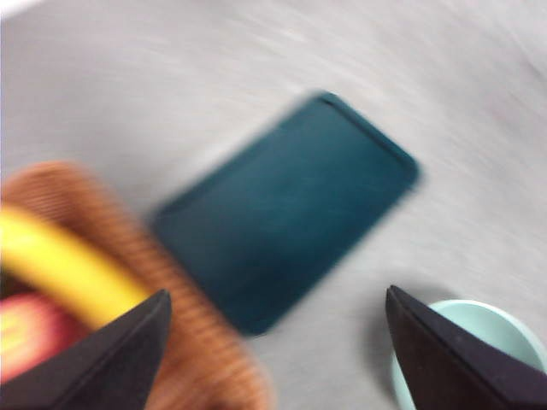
Q: Left of the end effector or right of it, where's the green bowl at 492,325?
A: Right.
Q: Left of the end effector or right of it, where's the wicker basket at 208,371?
A: Left.
Q: Find how much the wicker basket at 208,371 is above or below the end effector axis, per the wrist camera. Measure in millimeters.
A: Down 176 millimeters.
